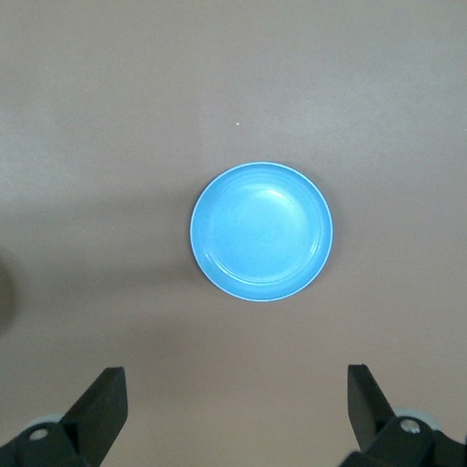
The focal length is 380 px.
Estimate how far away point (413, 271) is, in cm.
55.5
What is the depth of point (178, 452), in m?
0.62
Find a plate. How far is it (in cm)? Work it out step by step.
Location: (261, 221)
Endpoints: (190, 232), (332, 232)
Span in pixels = 332 − 190 = 142 px
True span ≈ 19.8 cm
Distance from the camera = focal length × true span ÷ span in pixels = 380 × 19.8 ÷ 142 = 53.0 cm
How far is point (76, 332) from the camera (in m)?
0.58
